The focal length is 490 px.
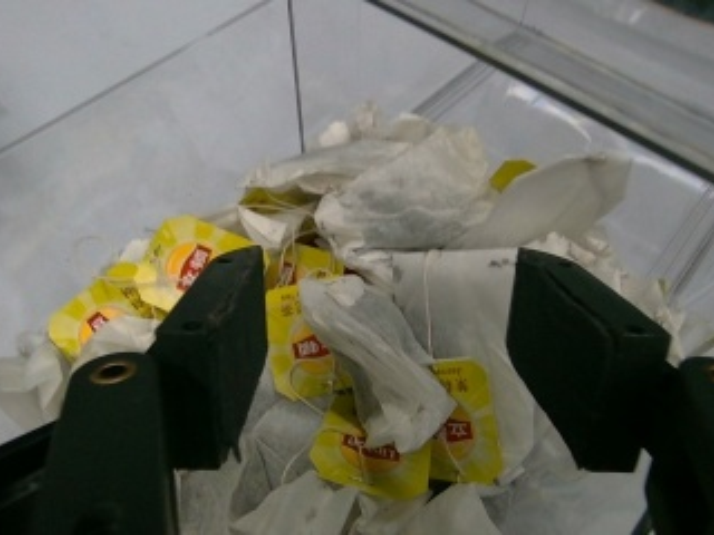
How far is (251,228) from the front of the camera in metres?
0.150

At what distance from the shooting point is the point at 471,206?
14.6 centimetres

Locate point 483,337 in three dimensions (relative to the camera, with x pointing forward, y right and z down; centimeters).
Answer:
(12.7, 3.3, 1.8)

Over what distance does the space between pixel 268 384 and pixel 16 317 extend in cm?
13.3

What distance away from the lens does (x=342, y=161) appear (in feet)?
0.516

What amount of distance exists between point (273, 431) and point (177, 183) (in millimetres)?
88

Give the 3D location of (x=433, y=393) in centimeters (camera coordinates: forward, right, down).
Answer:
(10.7, 1.7, 2.8)

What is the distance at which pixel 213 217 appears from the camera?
0.152 m

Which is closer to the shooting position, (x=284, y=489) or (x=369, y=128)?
(x=284, y=489)

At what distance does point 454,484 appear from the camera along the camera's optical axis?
0.127 meters

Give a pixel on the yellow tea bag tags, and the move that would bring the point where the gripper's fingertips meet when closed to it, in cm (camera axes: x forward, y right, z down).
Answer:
(179,266), offset (2.5, -5.8, -0.7)

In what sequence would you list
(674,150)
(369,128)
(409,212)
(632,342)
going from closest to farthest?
(632,342)
(674,150)
(409,212)
(369,128)

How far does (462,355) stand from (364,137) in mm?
90

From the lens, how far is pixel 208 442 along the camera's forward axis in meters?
0.072

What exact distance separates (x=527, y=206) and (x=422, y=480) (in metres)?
0.073

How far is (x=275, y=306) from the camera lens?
0.141 metres

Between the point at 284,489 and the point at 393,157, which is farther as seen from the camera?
the point at 393,157

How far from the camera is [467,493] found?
0.116 metres
